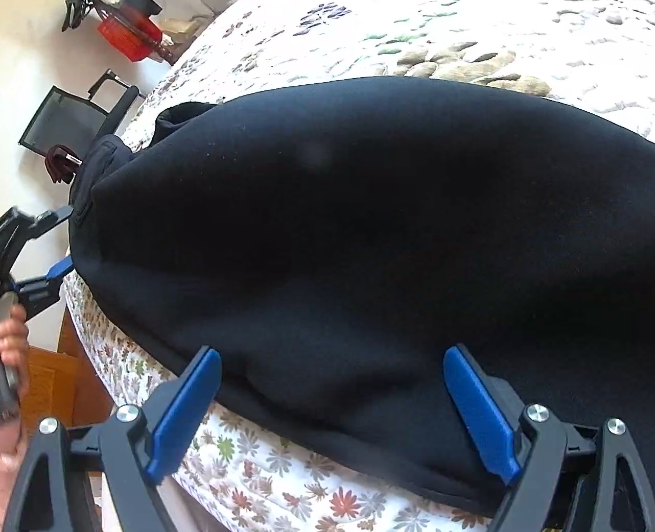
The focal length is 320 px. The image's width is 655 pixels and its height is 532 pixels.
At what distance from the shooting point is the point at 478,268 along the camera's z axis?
4.34 inches

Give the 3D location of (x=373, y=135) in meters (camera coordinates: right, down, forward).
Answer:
(0.018, -0.051, 0.115)

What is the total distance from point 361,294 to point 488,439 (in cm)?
8.0

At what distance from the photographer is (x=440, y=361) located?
0.393 feet

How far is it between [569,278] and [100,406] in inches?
73.56

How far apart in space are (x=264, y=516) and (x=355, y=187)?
0.634 feet

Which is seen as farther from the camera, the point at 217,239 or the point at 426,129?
the point at 217,239

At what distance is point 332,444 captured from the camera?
13.3 cm

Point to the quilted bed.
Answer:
(485, 0)

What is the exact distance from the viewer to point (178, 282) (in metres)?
0.19

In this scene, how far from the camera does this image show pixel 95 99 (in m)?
1.32

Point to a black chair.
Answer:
[71,117]

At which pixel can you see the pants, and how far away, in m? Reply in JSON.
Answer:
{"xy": [383, 250], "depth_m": 0.130}

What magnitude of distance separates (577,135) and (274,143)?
0.13m

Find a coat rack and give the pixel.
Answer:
(112, 10)

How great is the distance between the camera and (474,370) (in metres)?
0.09

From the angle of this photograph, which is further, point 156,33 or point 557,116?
point 156,33

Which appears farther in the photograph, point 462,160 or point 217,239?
point 217,239

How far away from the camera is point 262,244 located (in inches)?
6.16

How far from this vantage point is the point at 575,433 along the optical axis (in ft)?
0.20

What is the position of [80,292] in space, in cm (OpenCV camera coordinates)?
(-36.9, 3.9, 36.1)
